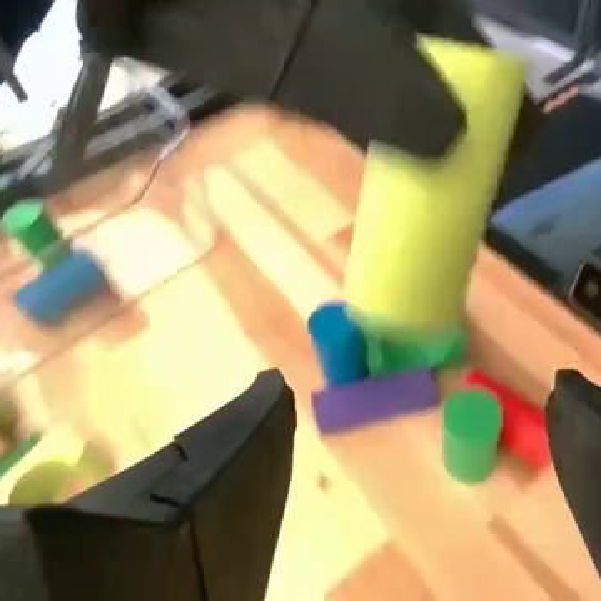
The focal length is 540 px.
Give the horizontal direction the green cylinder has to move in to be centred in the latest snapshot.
left
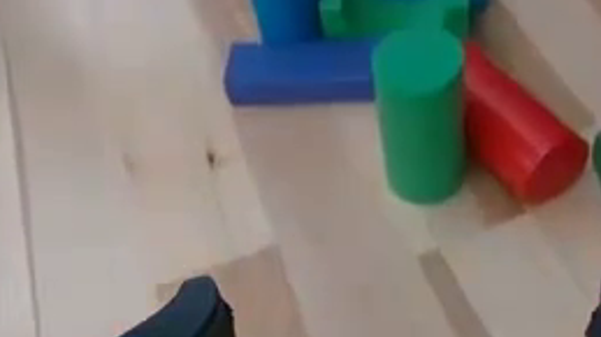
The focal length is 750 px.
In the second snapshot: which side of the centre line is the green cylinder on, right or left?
right
